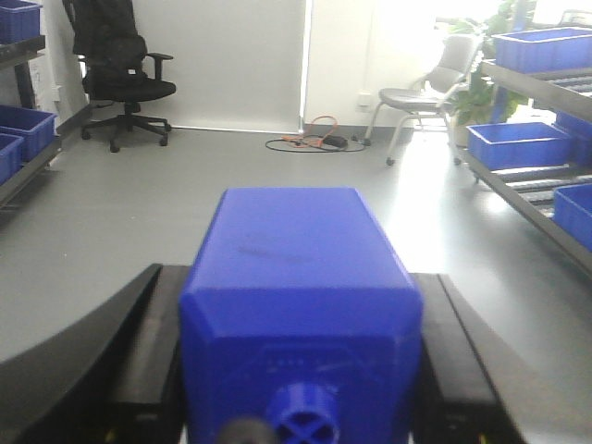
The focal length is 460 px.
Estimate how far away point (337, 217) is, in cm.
10.6
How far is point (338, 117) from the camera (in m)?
3.38
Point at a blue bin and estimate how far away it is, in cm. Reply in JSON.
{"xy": [301, 304], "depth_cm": 7.8}
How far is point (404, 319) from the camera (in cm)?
7.8
